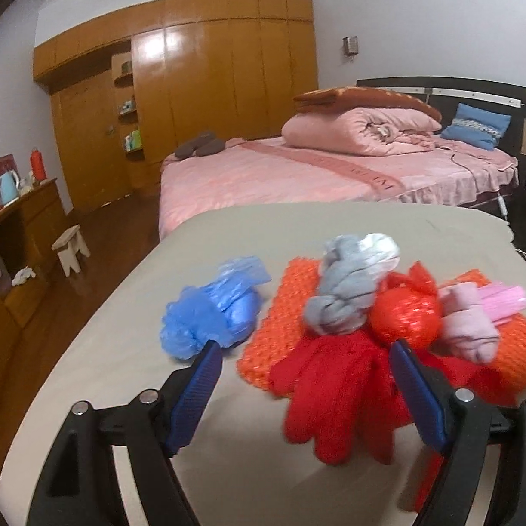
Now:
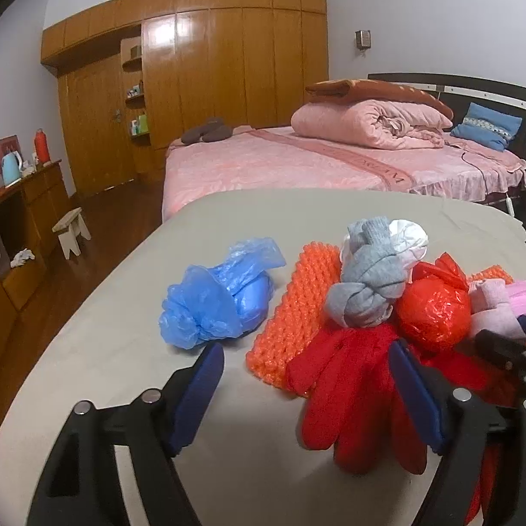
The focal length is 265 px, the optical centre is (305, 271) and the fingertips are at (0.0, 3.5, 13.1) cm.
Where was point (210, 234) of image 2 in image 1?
[204, 252]
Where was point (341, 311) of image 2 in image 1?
[317, 321]
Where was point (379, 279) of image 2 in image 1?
[348, 291]
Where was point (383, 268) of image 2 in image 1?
[352, 281]
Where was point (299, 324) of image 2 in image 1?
[282, 334]
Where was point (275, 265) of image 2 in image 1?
[262, 281]
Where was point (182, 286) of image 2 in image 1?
[178, 304]
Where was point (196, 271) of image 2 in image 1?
[190, 290]
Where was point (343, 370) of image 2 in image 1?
[321, 373]
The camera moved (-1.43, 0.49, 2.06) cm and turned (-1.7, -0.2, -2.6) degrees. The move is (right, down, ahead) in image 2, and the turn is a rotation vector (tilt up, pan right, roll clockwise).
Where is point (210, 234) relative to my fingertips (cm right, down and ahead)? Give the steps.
Same point in image 1: (204, 252)
Lens distortion: small
Corrected for the turn = (204, 252) rotated by (1.7, 0.2, 2.6) degrees = (206, 240)
Shift in y = 240 - 234 = 6 px, too small to triangulate
Depth by eye ≈ 31.7 cm
Right of the camera ≈ -12.1 cm
Down from the camera ≈ -4.7 cm
Offset = (right, down, depth) - fingertips = (-12.1, -4.7, 31.7) - (0.0, 3.5, 13.1) = (-12.1, -8.2, 18.6) cm
Is that point where the fingertips would close? no
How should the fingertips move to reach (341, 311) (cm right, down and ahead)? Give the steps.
Same point in image 1: (317, 321)
Lens distortion: small
Corrected for the turn = (317, 321) rotated by (1.7, 0.2, 2.6) degrees = (316, 313)
Shift in x = 316 - 341 = -25 px
Pixels from centre = 316 - 305 = 11 px
Depth = (focal length * move right - pixels from centre * move ahead) / shift = (265 * (-1.43) - 11 * 2.06) / (-25) = (-378.95 - 22.66) / (-25) = -401.61 / (-25) = 16.1 cm
Right of the camera = (x - centre x) * depth / focal length = (341 - 305) * 16.1 / 265 = 2.2 cm
Down from the camera = (y - centre y) * depth / focal length = (311 - 271) * 16.1 / 265 = 2.4 cm
Offset = (right, down, depth) - fingertips = (2.2, 2.4, 16.1) - (0.0, 3.5, 13.1) = (2.2, -1.1, 3.0) cm
Is that point where the fingertips would close? no
